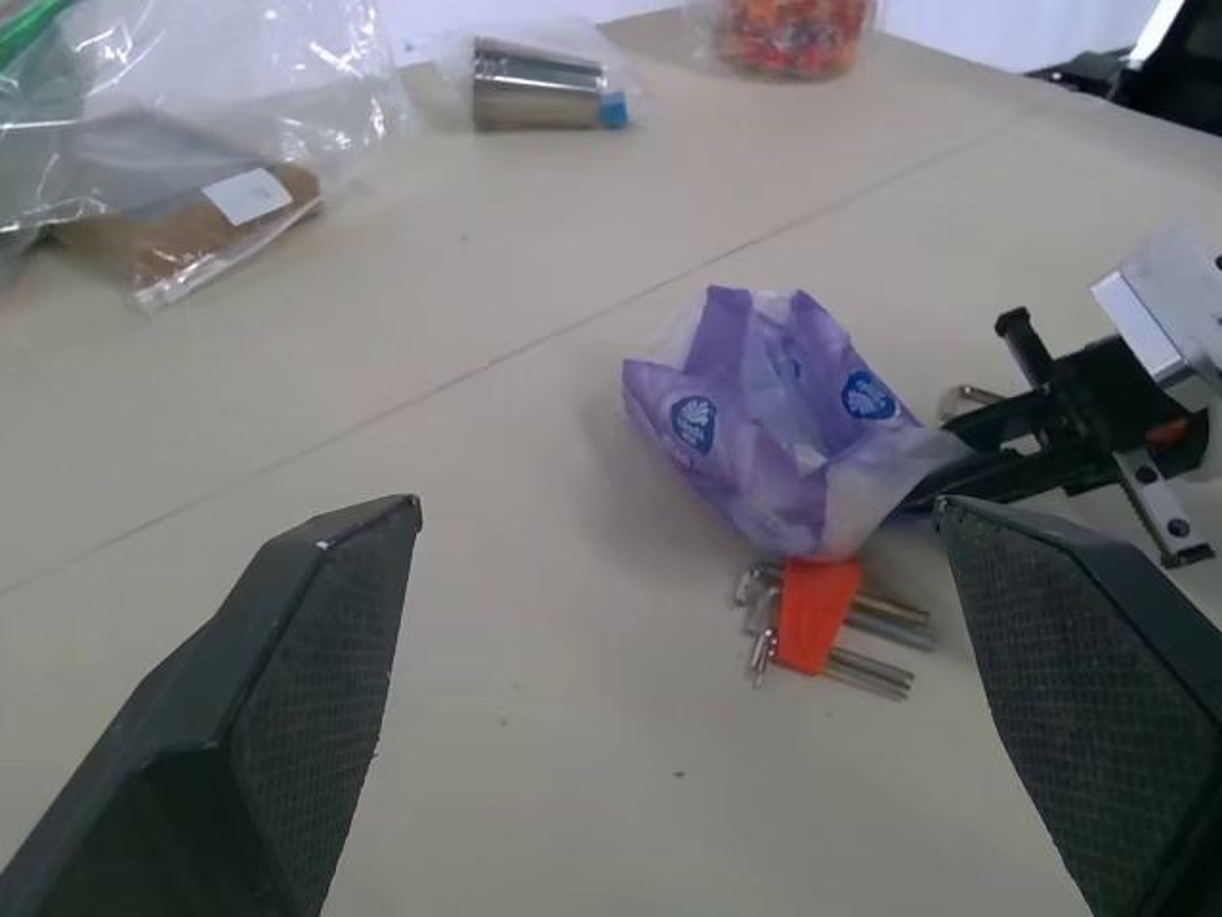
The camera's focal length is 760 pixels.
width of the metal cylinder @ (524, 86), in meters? 0.053m
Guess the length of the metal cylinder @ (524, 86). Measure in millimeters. 94mm
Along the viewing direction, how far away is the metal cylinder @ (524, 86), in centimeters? 52.4cm
